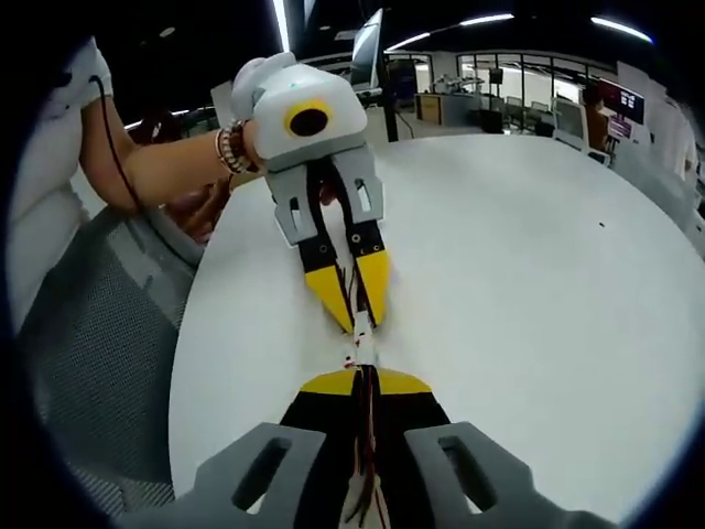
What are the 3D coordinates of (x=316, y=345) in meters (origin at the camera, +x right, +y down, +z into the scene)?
(-0.034, 0.060, 0.171)

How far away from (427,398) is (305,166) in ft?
0.54

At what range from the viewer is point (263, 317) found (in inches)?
7.79

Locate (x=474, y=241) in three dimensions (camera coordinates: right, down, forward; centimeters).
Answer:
(12.2, -2.8, 22.9)

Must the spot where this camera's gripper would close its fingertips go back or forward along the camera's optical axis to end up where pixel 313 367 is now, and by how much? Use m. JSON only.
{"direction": "forward", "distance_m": 0.029}

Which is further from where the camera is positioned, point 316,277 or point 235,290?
point 235,290

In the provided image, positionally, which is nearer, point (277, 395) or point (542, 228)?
point (277, 395)

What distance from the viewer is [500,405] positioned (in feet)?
0.37

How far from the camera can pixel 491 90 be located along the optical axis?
331.9cm

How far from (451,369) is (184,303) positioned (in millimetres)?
309

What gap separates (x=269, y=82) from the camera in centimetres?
10.3

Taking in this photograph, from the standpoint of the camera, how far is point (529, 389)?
0.368 ft

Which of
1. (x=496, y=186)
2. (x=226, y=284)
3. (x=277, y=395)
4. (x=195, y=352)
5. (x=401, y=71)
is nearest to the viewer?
(x=277, y=395)

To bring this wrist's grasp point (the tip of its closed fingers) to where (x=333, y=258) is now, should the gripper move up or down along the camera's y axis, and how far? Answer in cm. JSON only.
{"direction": "up", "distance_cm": 6.2}

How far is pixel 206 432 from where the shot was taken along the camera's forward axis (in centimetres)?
11.8

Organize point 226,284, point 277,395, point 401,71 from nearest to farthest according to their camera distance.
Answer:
1. point 277,395
2. point 226,284
3. point 401,71

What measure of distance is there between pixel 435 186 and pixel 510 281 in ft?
0.68

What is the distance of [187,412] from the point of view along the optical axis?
0.422ft

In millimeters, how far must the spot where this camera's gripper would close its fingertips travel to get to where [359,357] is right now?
13

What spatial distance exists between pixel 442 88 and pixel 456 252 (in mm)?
5678

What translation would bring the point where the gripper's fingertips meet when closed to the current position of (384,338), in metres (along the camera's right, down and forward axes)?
(0.007, -0.003, 0.039)

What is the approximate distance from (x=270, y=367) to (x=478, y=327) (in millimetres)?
164

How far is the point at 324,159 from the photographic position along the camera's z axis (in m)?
0.16

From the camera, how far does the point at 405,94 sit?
172.78 inches

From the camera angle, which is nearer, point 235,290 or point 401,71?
point 235,290

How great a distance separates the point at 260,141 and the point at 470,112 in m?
5.25

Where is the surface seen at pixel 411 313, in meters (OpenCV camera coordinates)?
(0.040, 0.036, 0.179)
